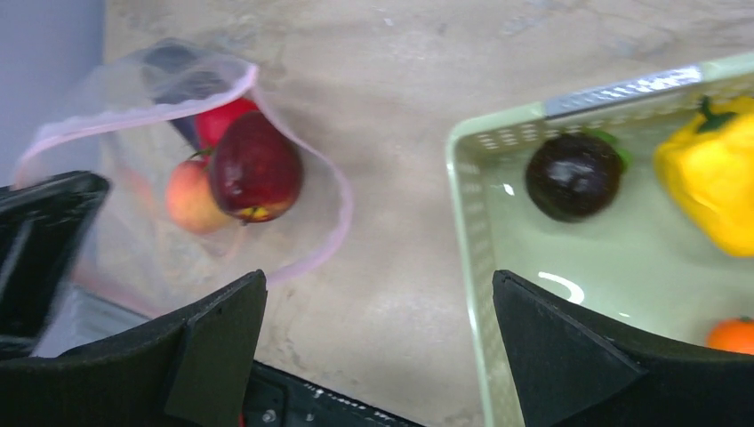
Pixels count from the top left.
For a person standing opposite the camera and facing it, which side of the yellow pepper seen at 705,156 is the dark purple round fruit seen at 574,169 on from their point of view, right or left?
right
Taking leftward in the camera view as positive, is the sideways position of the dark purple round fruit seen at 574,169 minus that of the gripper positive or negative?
negative
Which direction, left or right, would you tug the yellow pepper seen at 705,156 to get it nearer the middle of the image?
left
